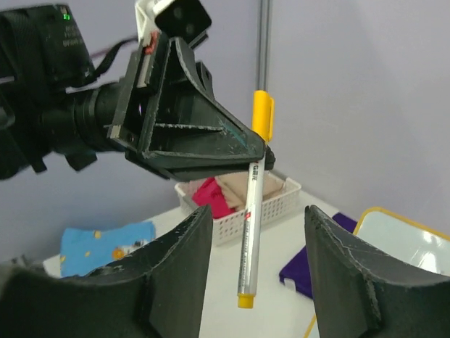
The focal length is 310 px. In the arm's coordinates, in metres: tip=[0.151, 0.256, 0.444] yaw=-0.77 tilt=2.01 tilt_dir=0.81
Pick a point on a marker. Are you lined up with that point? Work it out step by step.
Marker: pixel (261, 101)
Going straight down, the gripper lands at: (255, 296)
Error right in the image ≈ 0.001 m
Error up in the image ≈ 0.088 m
Image right, in the arm's axes = (cos(yaw), sin(yaw)) = (cos(-0.77), sin(-0.77)) = (0.718, -0.696)
Image up, in the arm's axes = (-sin(yaw), cos(yaw)) = (0.696, 0.718)
Move = error right × image right + error up × image up = 0.001 × (0.718, -0.696) + 0.088 × (0.696, 0.718) = (0.062, 0.062) m
Target = tip + move = (0.151, 0.256) + (0.062, 0.062) = (0.213, 0.318) m
Distance to move = √(0.062² + 0.062²) = 0.088 m
Lined up (within 0.02 m)? 0.088 ≥ 0.02, so no
